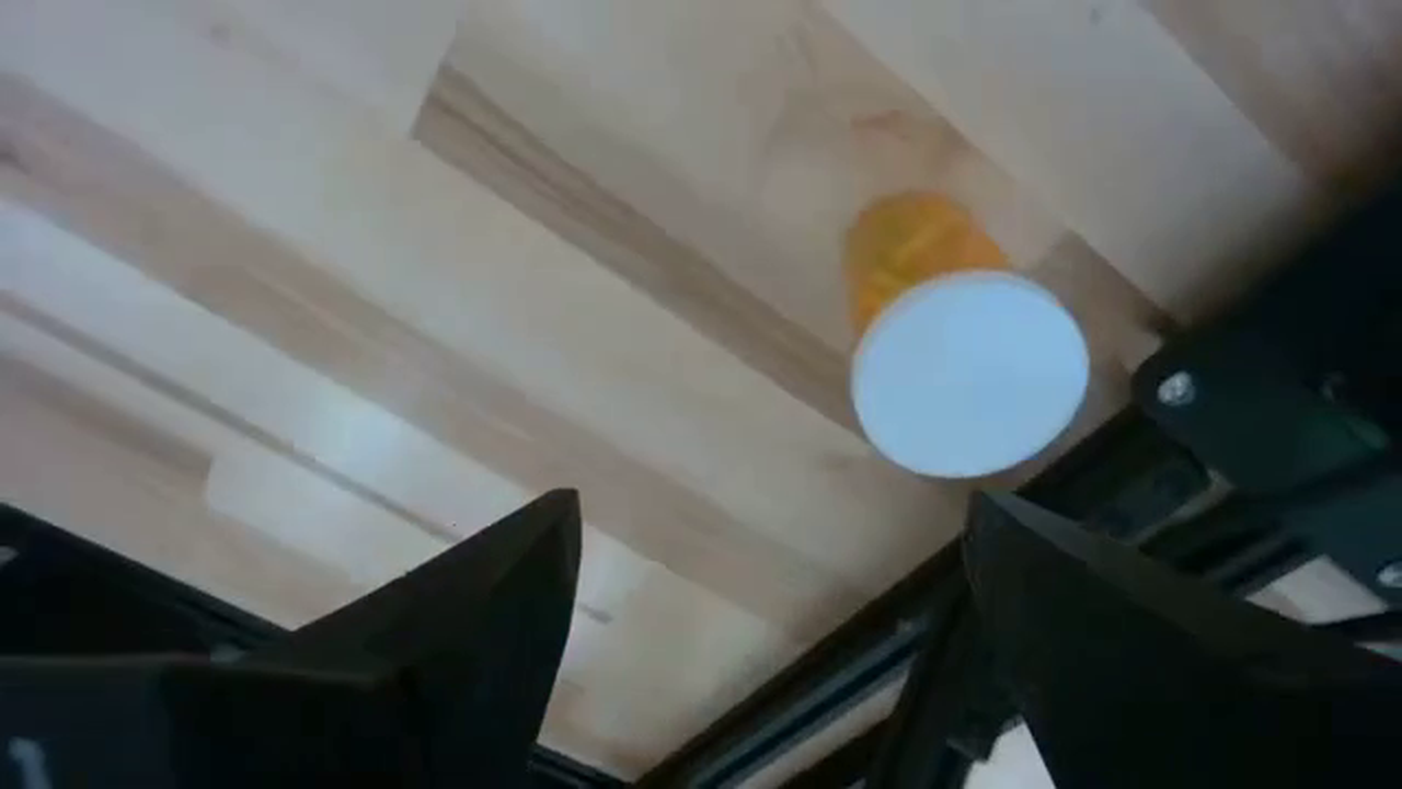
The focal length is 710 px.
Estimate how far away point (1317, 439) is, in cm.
18.9
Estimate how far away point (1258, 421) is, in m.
0.189
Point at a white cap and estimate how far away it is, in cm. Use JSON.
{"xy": [971, 362], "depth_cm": 14.2}
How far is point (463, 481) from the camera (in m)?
0.257
